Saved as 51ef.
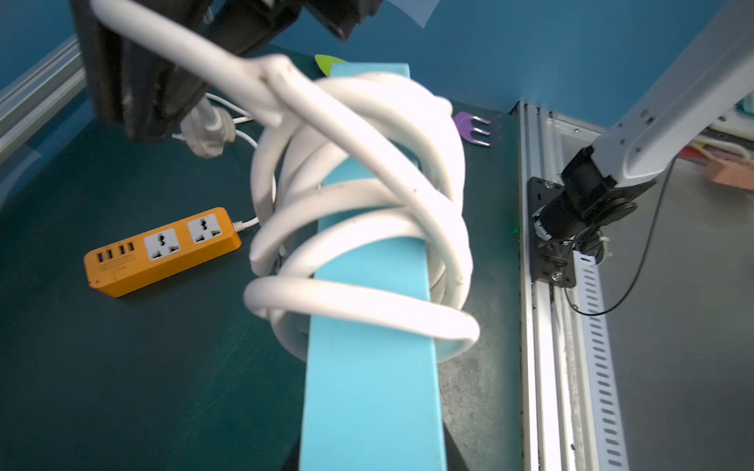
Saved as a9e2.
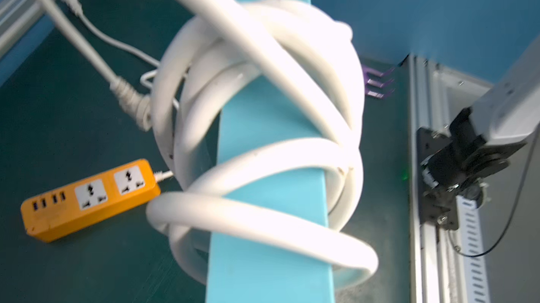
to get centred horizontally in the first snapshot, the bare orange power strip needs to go right.
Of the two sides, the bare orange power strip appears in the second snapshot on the left.
